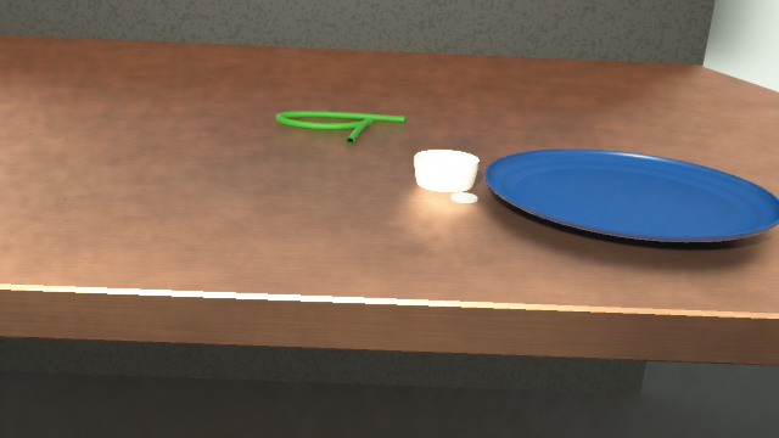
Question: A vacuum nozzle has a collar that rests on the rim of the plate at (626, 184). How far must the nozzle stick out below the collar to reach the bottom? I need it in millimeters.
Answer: 11

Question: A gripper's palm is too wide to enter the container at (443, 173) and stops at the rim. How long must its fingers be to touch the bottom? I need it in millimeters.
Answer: 18

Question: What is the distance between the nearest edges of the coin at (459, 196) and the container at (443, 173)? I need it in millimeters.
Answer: 6

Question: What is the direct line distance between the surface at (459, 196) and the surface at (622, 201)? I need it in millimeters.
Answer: 116

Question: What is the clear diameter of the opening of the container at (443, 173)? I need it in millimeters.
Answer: 45

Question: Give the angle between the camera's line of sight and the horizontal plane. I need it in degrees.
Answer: 20

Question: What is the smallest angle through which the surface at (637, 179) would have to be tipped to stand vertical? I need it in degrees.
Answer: 90

